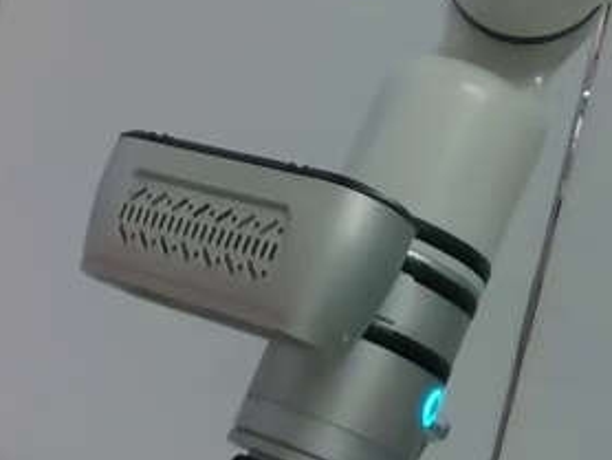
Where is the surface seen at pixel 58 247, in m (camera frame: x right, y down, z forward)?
(-0.165, 0.012, 0.906)

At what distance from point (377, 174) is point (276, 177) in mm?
51

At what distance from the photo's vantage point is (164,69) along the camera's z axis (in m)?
0.89

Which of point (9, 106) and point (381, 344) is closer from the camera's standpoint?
point (381, 344)

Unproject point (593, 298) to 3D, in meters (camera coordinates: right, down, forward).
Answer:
(0.179, 0.042, 0.828)

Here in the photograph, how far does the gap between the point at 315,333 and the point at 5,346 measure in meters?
0.56

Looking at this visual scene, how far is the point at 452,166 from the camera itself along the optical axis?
1.434ft

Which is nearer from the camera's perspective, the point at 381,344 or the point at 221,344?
the point at 381,344

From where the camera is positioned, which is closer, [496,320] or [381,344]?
[381,344]

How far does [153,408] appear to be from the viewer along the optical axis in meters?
0.89

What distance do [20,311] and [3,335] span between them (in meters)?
0.02

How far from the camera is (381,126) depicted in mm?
452

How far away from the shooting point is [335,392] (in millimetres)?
412

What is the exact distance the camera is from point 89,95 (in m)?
0.90

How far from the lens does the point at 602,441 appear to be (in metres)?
0.82

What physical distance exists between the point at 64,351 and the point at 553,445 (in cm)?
32.9

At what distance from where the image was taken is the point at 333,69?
0.87m

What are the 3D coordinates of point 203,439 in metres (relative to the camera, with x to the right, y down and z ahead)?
(-0.068, 0.138, 0.881)

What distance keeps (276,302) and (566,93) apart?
0.49 meters

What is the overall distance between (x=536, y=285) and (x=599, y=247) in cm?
4.6

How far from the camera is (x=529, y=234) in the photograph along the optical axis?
840mm
